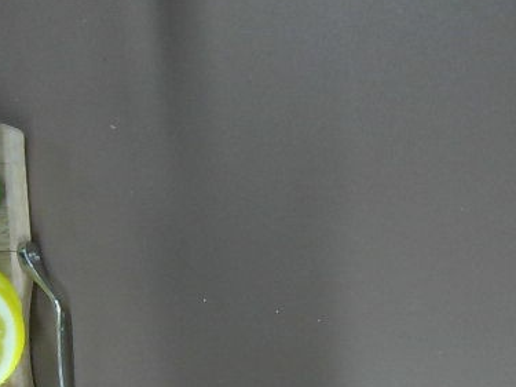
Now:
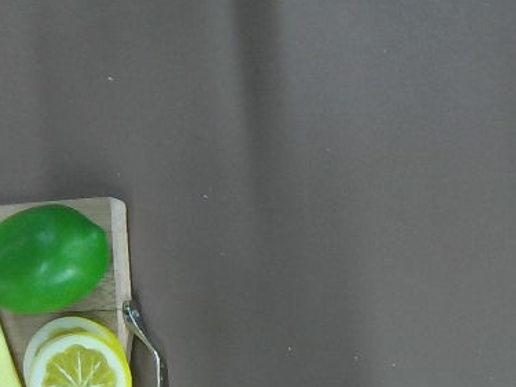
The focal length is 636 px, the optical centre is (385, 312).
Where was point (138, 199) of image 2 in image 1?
[38, 126]
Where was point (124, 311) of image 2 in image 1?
[19, 254]
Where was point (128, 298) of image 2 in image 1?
[26, 238]
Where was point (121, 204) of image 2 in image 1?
[18, 132]
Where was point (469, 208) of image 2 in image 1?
[407, 148]
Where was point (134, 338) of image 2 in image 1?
[33, 283]
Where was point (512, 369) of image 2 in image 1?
[448, 329]
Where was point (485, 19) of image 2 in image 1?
out of view
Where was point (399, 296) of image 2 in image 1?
[327, 245]
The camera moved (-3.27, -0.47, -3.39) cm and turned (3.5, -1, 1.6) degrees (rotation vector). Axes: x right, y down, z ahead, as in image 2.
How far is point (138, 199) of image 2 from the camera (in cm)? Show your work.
Same point in image 1: (38, 126)
Lens distortion: small
With the camera's turn undone = (38, 126) rotated by (-3.5, 1, -1.6) degrees = (53, 178)
Shift in x = 53 - 138 = -85 px
Pixels from centre = 53 - 385 = -332 px
Depth = (focal length × move right - pixels from centre × move ahead) / shift = (636 × (-3.27) - (-332) × (-3.39)) / (-85) = (-2079.72 - 1125.48) / (-85) = -3205.2 / (-85) = 37.7 cm
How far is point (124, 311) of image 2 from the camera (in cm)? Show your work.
Same point in image 1: (19, 254)
Lens distortion: small
With the camera's turn undone = (19, 254) rotated by (-3.5, 1, -1.6) degrees = (34, 303)
Shift in x = 34 - 124 = -90 px
Pixels from centre = 34 - 385 = -351 px
Depth = (focal length × move right - pixels from centre × move ahead) / shift = (636 × (-3.27) - (-351) × (-3.39)) / (-90) = (-2079.72 - 1189.89) / (-90) = -3269.61 / (-90) = 36.3 cm
